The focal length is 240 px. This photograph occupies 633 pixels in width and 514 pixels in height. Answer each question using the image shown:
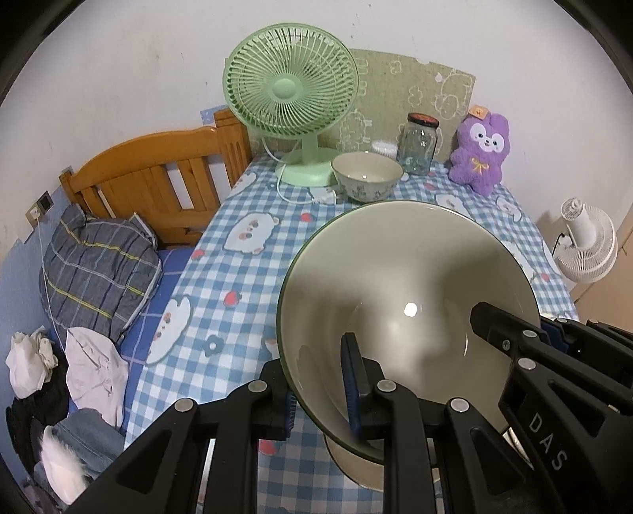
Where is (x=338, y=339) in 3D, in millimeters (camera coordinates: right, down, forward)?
(11, 36, 137)

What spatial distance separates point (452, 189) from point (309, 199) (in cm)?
32.8

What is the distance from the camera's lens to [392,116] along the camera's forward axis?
475 mm

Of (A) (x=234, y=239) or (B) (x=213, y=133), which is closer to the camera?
(A) (x=234, y=239)

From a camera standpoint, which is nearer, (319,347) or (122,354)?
(319,347)

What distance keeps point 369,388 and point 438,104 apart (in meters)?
0.63

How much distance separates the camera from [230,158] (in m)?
0.56

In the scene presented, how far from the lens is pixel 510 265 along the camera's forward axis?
10.3cm

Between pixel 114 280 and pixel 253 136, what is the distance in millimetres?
617

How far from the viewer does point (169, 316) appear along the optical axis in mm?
282

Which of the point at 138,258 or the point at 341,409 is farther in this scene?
the point at 138,258

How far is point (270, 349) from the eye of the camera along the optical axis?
262mm

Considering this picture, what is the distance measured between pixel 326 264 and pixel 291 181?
39.7cm

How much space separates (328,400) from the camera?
0.10 m

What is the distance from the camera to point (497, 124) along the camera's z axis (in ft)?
1.23

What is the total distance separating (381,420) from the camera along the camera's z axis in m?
0.07

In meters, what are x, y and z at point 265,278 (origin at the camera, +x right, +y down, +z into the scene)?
(-0.072, 0.003, 0.322)

